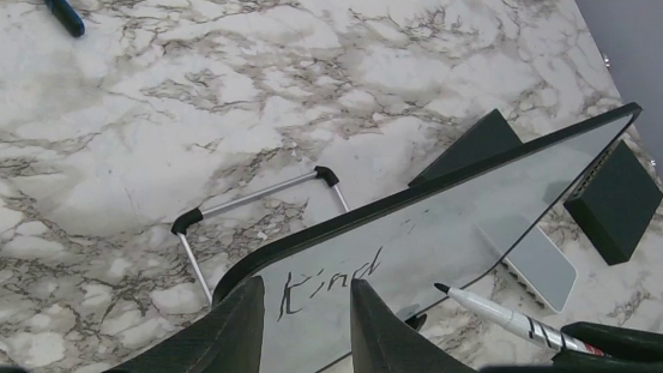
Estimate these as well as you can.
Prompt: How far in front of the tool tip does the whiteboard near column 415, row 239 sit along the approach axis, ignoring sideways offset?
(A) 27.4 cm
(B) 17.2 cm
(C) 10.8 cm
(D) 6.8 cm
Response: (D) 6.8 cm

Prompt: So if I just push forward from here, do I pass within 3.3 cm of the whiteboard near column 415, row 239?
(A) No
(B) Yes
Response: (A) No

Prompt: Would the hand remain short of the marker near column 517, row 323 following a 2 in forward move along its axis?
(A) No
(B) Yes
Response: (A) No

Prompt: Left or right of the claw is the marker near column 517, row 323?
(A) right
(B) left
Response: (A) right

